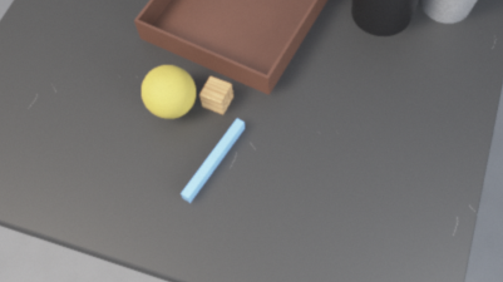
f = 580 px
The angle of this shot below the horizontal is 62 deg.
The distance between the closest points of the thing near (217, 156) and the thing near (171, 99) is 5.6 centimeters.
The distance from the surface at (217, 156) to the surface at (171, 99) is 8.8 centimeters.
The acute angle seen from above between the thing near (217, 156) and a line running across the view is 57 deg.
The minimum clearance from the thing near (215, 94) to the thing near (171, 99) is 0.5 centimeters.
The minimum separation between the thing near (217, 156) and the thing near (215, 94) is 2.4 centimeters.
